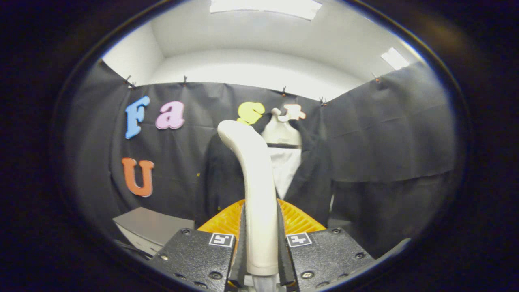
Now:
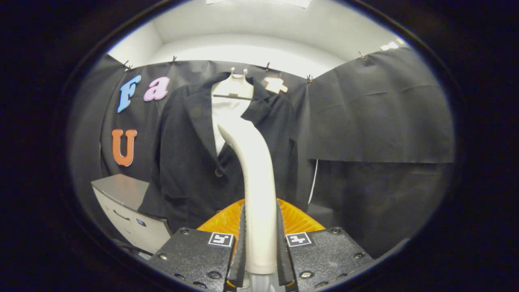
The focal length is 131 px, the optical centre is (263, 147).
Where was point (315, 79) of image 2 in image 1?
[330, 103]
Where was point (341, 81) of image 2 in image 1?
[356, 106]
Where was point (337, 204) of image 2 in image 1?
[355, 216]
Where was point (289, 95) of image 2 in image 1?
[307, 121]
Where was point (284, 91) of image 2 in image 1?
[302, 118]
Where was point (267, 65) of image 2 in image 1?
[284, 89]
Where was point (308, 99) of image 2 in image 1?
[324, 123]
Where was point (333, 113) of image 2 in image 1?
[350, 138]
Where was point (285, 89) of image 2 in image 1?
[303, 115]
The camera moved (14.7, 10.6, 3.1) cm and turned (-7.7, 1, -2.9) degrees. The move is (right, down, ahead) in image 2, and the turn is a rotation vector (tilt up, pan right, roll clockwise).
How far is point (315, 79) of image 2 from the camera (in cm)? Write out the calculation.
Same point in image 1: (330, 103)
Lens distortion: too large to triangulate
Depth by eye ≈ 85.4 cm
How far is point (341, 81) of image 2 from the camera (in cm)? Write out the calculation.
Same point in image 1: (356, 106)
Lens distortion: too large to triangulate
Depth by eye ≈ 60.4 cm
